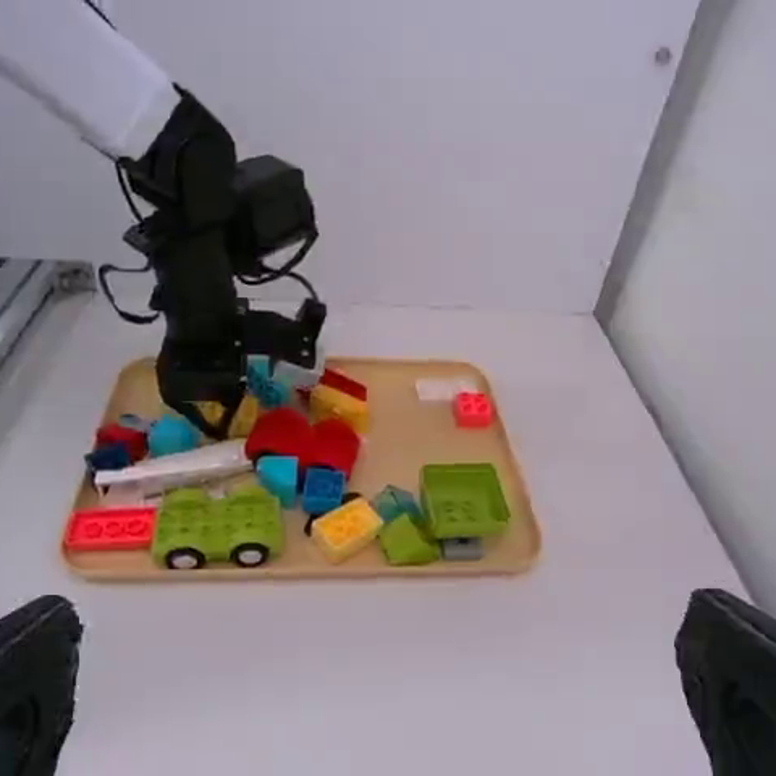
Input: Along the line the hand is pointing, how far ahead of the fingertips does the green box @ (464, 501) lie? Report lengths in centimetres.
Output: Roughly 36.7 centimetres.
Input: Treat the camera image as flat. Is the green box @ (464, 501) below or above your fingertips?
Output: Above.
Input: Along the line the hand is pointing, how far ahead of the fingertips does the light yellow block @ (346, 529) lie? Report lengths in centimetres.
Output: Roughly 33.0 centimetres.
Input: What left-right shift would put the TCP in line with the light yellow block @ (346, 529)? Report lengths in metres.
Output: Left: 0.027 metres.
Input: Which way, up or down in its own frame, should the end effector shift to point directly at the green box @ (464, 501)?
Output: Down.
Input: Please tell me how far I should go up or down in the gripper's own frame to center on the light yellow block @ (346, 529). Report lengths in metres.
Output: Down: 0.238 metres.
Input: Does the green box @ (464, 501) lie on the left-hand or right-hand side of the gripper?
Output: Right.
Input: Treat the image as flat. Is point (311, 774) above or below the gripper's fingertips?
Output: Below.
